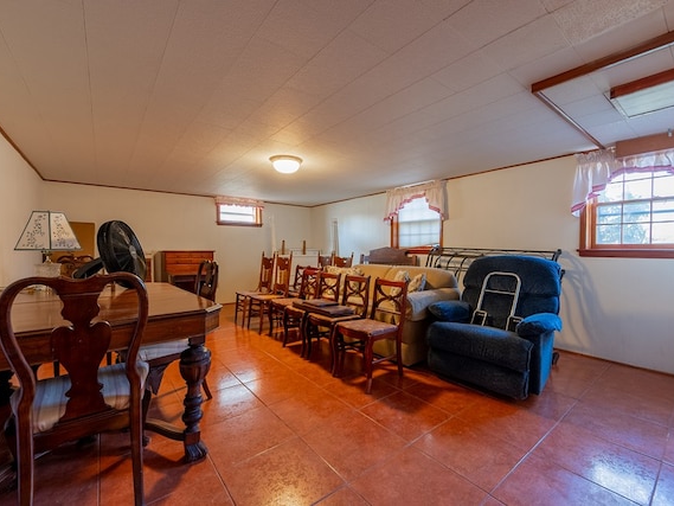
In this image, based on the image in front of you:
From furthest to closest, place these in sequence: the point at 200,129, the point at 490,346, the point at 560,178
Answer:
the point at 560,178 > the point at 200,129 > the point at 490,346

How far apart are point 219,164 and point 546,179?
12.6ft

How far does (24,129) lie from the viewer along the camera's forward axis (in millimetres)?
2774

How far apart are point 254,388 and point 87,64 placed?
7.75ft

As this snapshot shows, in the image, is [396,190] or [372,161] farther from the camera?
[396,190]

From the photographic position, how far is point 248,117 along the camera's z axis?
2499 millimetres

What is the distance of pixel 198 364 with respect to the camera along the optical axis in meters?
1.63

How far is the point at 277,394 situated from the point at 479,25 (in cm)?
259

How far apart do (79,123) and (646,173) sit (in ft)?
16.9

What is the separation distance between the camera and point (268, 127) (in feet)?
8.82

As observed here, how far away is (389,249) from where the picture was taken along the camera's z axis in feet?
17.1

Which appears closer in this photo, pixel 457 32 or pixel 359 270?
pixel 457 32

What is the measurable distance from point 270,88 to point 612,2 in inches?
69.6

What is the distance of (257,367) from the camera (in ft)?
9.51

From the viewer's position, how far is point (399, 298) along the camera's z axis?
2777mm

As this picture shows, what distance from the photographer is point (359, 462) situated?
1621 mm

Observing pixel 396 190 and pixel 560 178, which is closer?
pixel 560 178

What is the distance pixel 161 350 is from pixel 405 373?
1.94m

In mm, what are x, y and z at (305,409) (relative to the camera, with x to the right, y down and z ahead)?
(-218, 1076, 2159)

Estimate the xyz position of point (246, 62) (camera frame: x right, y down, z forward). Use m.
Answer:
(-0.50, -1.07, 1.77)

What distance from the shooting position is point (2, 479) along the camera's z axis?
4.64ft

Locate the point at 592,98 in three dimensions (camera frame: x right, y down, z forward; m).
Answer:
(1.76, -1.06, 2.10)

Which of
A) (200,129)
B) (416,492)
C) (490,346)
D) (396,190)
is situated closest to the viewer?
(416,492)
